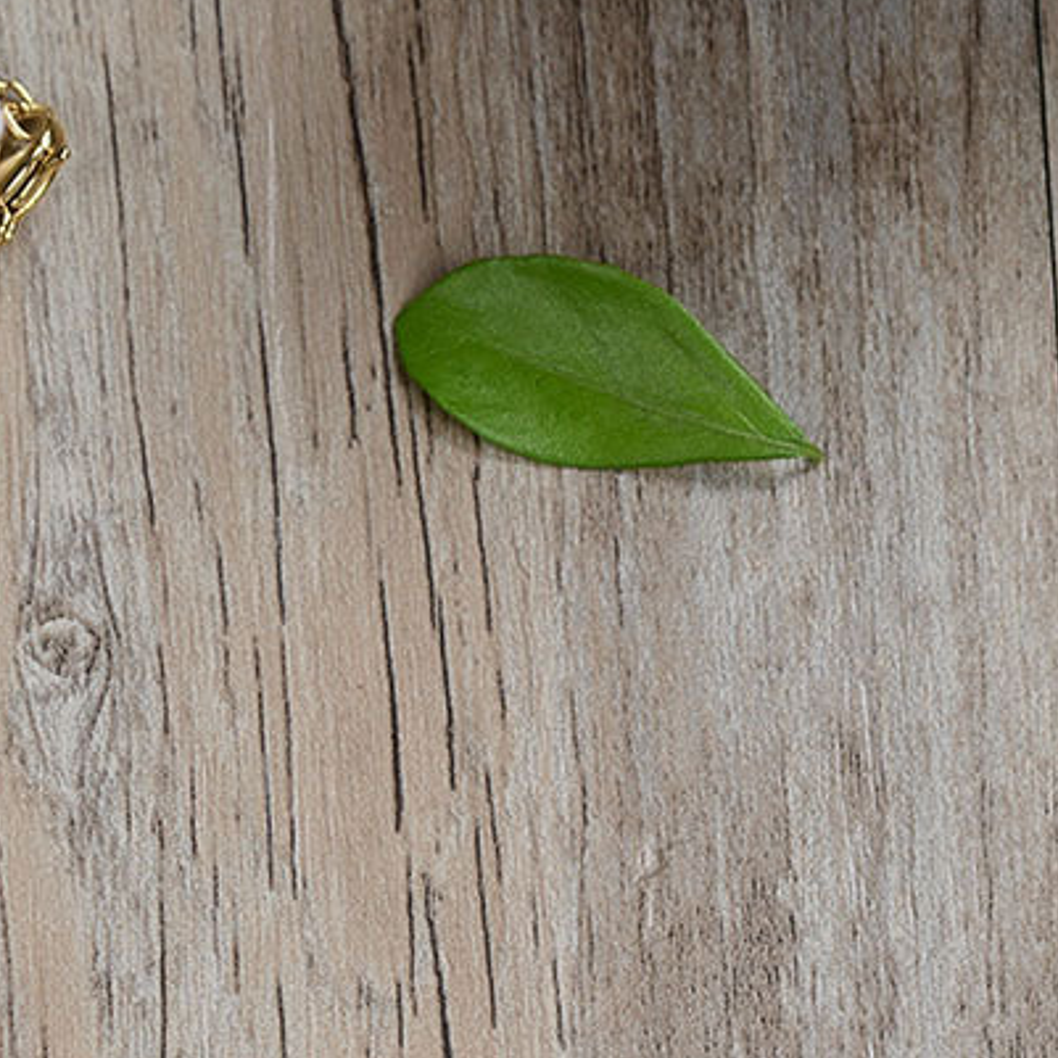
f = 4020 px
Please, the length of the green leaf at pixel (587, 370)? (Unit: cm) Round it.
3 cm.
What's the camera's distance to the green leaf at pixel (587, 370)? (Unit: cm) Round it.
Its depth is about 28 cm.
